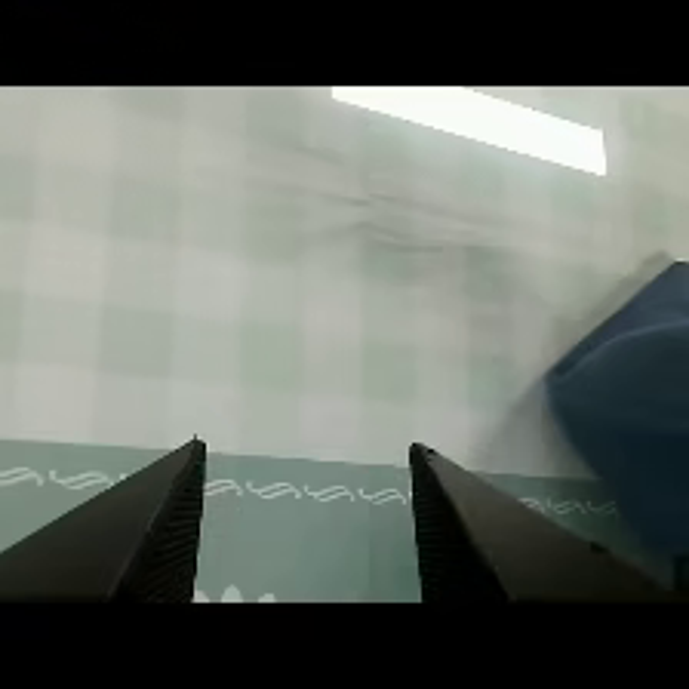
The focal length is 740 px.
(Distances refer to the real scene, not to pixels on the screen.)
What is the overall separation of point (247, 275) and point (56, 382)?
123mm

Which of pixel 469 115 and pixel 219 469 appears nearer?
pixel 219 469

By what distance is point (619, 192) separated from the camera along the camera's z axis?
0.569 metres

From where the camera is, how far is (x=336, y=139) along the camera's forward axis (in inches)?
18.65

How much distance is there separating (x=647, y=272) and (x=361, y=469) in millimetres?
290

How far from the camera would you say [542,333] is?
51.1 centimetres

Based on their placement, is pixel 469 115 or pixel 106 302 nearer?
pixel 106 302

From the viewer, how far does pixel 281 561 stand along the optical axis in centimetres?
40.7

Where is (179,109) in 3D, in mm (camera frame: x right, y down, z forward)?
(-83, -146, 434)

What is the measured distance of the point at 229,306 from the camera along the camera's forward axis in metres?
0.424

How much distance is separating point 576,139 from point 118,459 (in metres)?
0.410

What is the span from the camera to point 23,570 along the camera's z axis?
0.245 feet

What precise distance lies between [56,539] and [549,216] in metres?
0.508

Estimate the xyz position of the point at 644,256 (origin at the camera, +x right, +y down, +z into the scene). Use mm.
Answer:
(248, -77, 566)

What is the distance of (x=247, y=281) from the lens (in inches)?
17.00

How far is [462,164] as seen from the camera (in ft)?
1.679

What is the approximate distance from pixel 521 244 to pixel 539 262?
0.76 inches

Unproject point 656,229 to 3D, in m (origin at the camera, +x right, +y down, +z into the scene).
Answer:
(0.262, -0.100, 0.577)

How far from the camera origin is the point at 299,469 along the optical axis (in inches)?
16.61

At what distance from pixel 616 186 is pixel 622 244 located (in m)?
0.047
